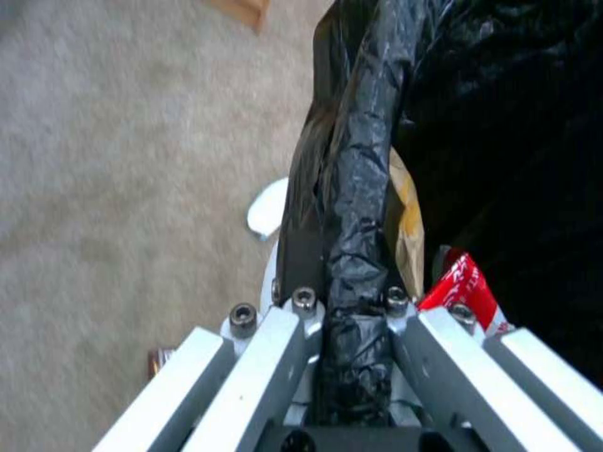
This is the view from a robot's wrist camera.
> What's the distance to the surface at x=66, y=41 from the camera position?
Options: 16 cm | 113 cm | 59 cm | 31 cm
59 cm
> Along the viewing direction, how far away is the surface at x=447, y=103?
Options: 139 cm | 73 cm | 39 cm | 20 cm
20 cm
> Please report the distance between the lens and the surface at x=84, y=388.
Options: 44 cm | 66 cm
44 cm
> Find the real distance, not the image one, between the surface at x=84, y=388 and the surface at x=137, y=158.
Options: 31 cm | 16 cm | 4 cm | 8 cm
31 cm
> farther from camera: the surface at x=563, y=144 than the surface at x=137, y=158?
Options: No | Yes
No
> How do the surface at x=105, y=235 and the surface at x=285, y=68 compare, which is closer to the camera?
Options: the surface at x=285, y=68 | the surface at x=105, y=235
the surface at x=105, y=235
